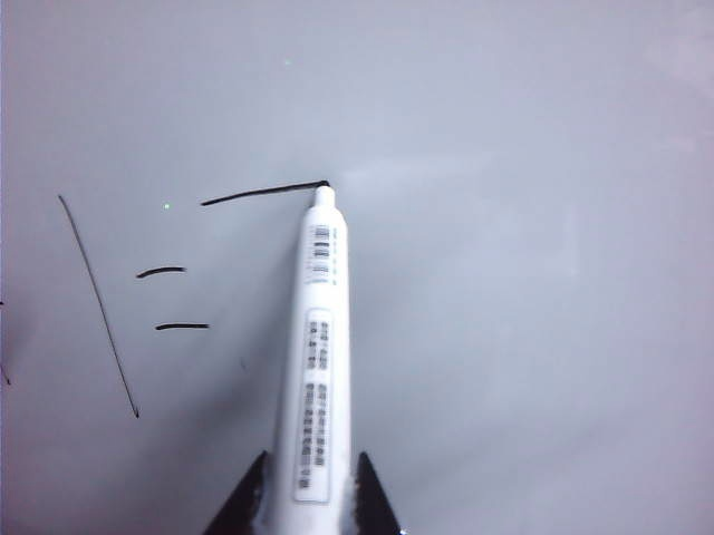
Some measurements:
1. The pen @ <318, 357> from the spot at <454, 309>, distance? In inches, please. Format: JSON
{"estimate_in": 3.4}
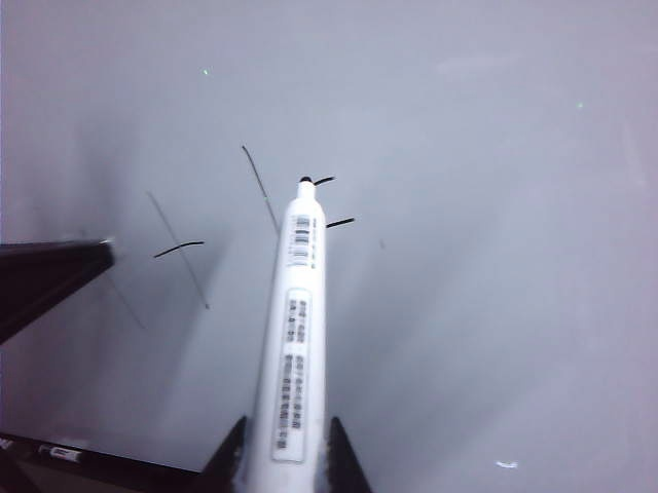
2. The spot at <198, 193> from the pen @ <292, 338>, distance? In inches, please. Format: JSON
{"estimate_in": 9.7}
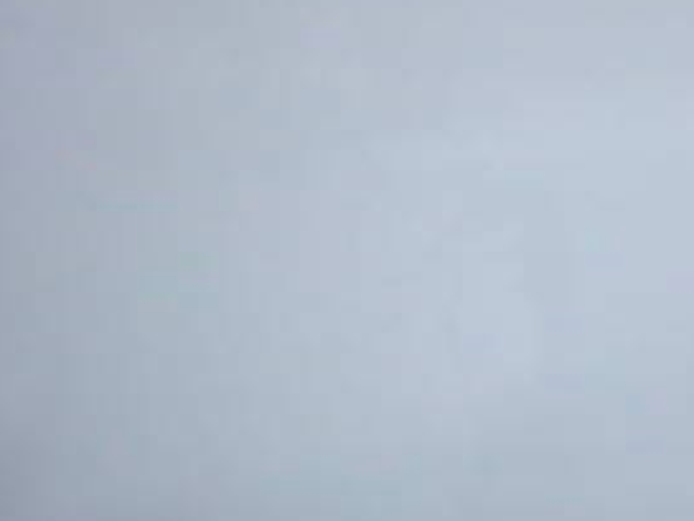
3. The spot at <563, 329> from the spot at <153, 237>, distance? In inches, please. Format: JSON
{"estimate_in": 5.5}
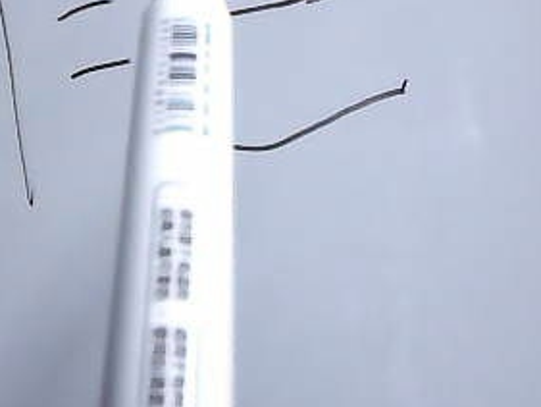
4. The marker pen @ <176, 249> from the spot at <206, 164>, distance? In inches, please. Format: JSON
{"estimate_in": 0.6}
